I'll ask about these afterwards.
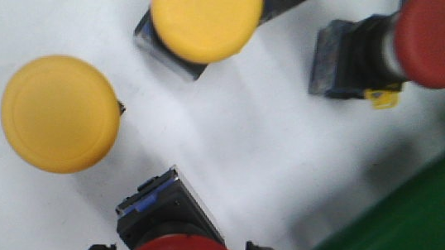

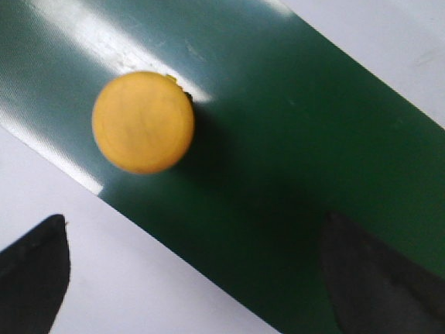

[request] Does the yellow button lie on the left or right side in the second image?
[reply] left
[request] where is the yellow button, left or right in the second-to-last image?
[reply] left
